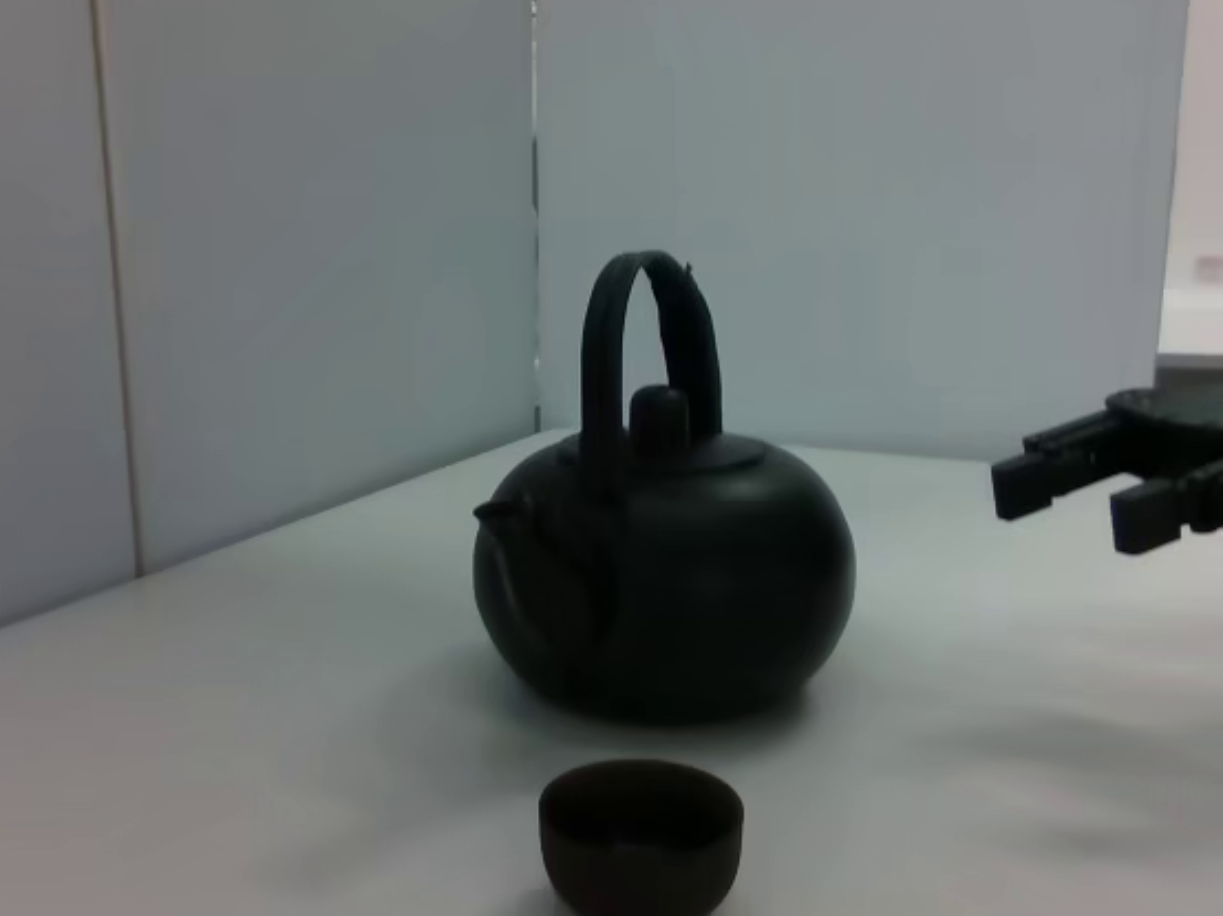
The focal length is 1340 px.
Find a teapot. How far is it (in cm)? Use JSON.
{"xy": [665, 559], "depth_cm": 42.5}
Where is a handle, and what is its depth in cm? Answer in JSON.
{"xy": [685, 323], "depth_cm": 49.1}
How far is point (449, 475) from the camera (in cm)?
84.3
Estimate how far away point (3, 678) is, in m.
0.517
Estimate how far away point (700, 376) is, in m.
0.490
